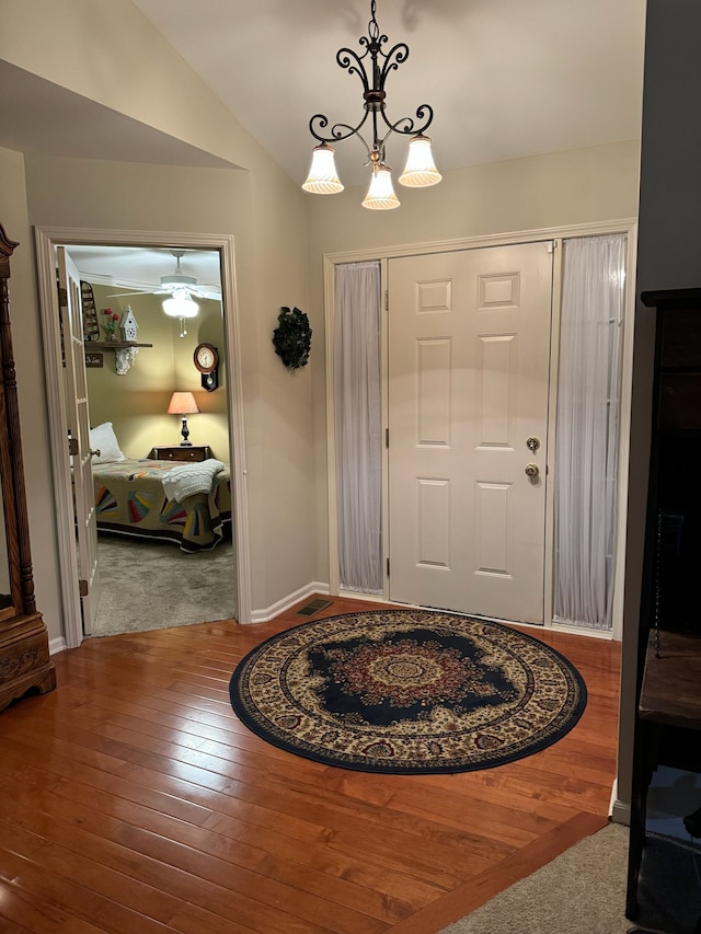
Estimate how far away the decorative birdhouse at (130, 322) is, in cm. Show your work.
Endpoints: (130, 306), (130, 342)
Real size ~ 40.4 cm
Size in the image = 342 - 306 = 36 px
Focal length ~ 630 px
Depth = focal length * real size / size in the image = 630 * 40.4 / 36 = 707.0 cm
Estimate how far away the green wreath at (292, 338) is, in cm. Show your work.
Endpoints: (294, 307), (289, 370)
Real size ~ 37.8 cm
Size in the image = sqrt((294 - 289)**2 + (370 - 307)**2) = 63 px
Depth = focal length * real size / size in the image = 630 * 37.8 / 63 = 378.0 cm
